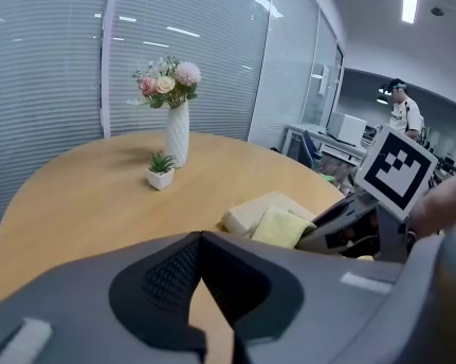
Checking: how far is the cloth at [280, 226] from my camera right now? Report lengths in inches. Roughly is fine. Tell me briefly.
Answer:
The cloth at [280, 226] has a depth from the camera of 9 in.
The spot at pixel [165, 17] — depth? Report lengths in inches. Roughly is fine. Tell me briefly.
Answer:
The range from the camera to the spot at pixel [165, 17] is 19 in.
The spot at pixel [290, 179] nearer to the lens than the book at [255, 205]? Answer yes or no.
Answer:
no
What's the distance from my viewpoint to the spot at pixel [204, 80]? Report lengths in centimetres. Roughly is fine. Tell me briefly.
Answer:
From the lens, the spot at pixel [204, 80] is about 81 cm away.
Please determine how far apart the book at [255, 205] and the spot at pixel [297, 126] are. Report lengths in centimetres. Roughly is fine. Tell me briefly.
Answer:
The distance separating the book at [255, 205] and the spot at pixel [297, 126] is roughly 184 cm.
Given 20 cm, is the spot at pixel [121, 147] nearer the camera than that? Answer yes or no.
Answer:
no
